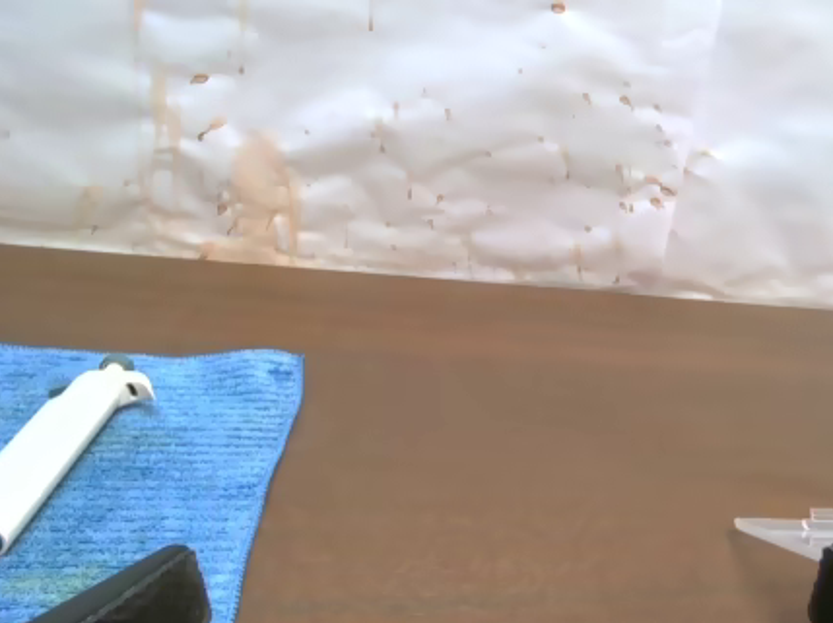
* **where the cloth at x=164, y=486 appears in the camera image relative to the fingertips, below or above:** above
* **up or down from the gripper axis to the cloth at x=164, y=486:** down
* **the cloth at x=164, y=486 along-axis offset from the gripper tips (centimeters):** 18.4
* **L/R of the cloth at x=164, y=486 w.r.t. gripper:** left
